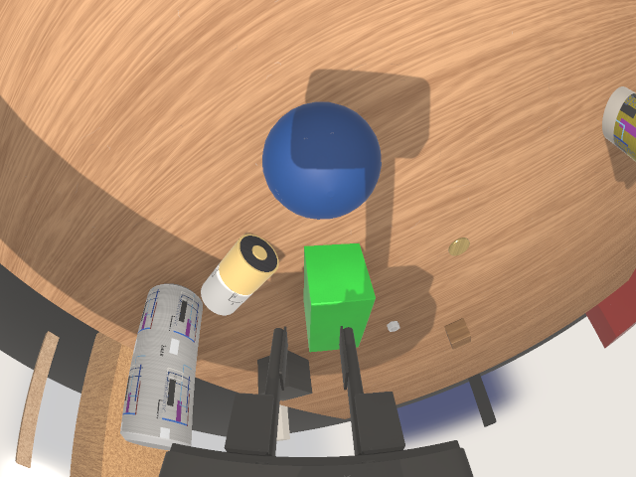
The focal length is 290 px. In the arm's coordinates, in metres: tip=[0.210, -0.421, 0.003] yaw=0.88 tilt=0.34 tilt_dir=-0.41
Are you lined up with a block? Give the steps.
Block: at (335, 294)
Where the gripper would land: (301, 231)
Gap right in the image: about 0.019 m
Gap up in the image: about -0.015 m
Image right, in the arm's axes = (cos(yaw), sin(yaw)) = (cos(0.88), sin(0.88)) = (0.637, 0.771)
Image up, in the arm's axes = (-sin(yaw), cos(yaw)) = (-0.771, 0.637)
Move = gap right * image right + gap up * image up = 0.019 * (0.637, 0.771) + (-0.015) * (-0.771, 0.637) = (0.024, 0.005) m
New position = tip + move = (0.210, -0.421) + (0.024, 0.005) = (0.234, -0.416) m
Length of the move = sqrt(0.024^2 + 0.005^2) = 0.025 m
Lined up (within 0.02 m)? 0.025 >= 0.02, so no
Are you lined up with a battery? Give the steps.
Battery: at (239, 274)
Where the gripper would land: (301, 231)
Gap right in the image: about -0.042 m
Gap up in the image: about -0.005 m
Image right, in the arm's axes = (cos(yaw), sin(yaw)) = (cos(0.88), sin(0.88)) = (0.637, 0.771)
Image up, in the arm's axes = (-sin(yaw), cos(yaw)) = (-0.771, 0.637)
Move = gap right * image right + gap up * image up = -0.042 * (0.637, 0.771) + (-0.005) * (-0.771, 0.637) = (-0.023, -0.036) m
New position = tip + move = (0.210, -0.421) + (-0.023, -0.036) = (0.187, -0.457) m
Length of the move = sqrt((-0.023)^2 + (-0.036)^2) = 0.043 m
Lined up (within 0.02 m)? 0.043 >= 0.02, so no
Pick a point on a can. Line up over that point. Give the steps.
Can: at (163, 370)
Where the gripper would land: (301, 231)
Gap right in the image: about -0.106 m
Gap up in the image: about -0.047 m
Image right, in the arm's axes = (cos(yaw), sin(yaw)) = (cos(0.88), sin(0.88)) = (0.637, 0.771)
Image up, in the arm's axes = (-sin(yaw), cos(yaw)) = (-0.771, 0.637)
Move = gap right * image right + gap up * image up = -0.106 * (0.637, 0.771) + (-0.047) * (-0.771, 0.637) = (-0.031, -0.112) m
New position = tip + move = (0.210, -0.421) + (-0.031, -0.112) = (0.179, -0.533) m
Length of the move = sqrt((-0.031)^2 + (-0.112)^2) = 0.116 m
Lined up already (within 0.02 m)? 0.116 >= 0.02, so no
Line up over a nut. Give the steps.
Nut: at (393, 326)
Where the gripper would land: (301, 231)
Gap right in the image: about 0.098 m
Gap up in the image: about -0.146 m
Image right, in the arm's axes = (cos(yaw), sin(yaw)) = (cos(0.88), sin(0.88)) = (0.637, 0.771)
Image up, in the arm's axes = (-sin(yaw), cos(yaw)) = (-0.771, 0.637)
Move = gap right * image right + gap up * image up = 0.098 * (0.637, 0.771) + (-0.146) * (-0.771, 0.637) = (0.175, -0.017) m
New position = tip + move = (0.210, -0.421) + (0.175, -0.017) = (0.385, -0.438) m
Length of the move = sqrt(0.175^2 + (-0.017)^2) = 0.176 m
Lined up already (within 0.02 m)? 0.176 >= 0.02, so no
